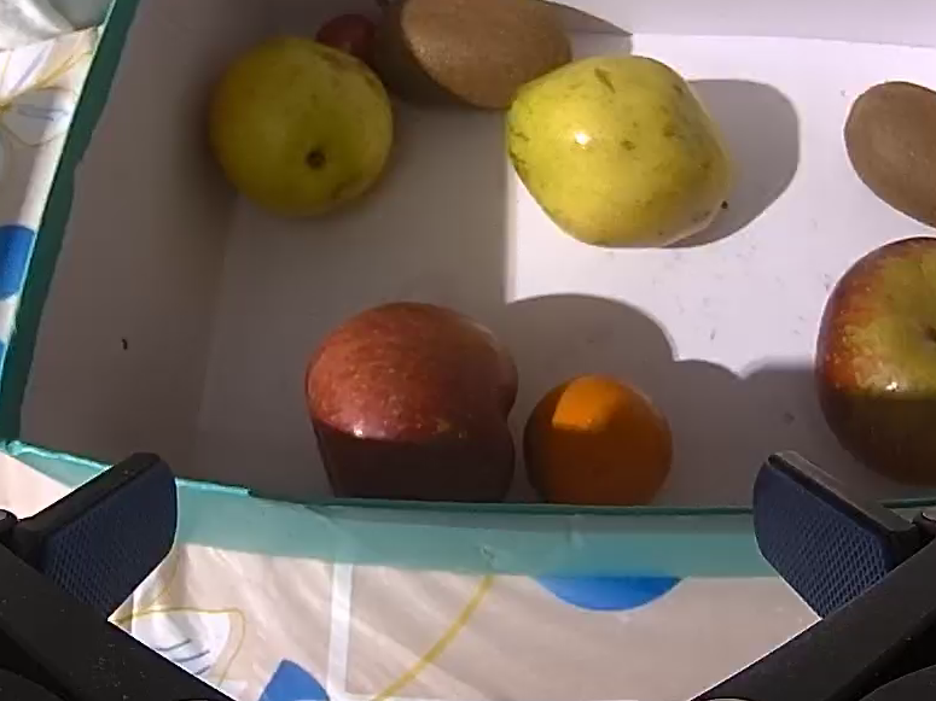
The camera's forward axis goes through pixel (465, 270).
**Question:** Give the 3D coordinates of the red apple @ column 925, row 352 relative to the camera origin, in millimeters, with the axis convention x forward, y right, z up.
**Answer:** (215, 123, -29)

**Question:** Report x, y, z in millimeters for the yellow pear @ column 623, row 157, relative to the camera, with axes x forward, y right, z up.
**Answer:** (258, 47, 25)

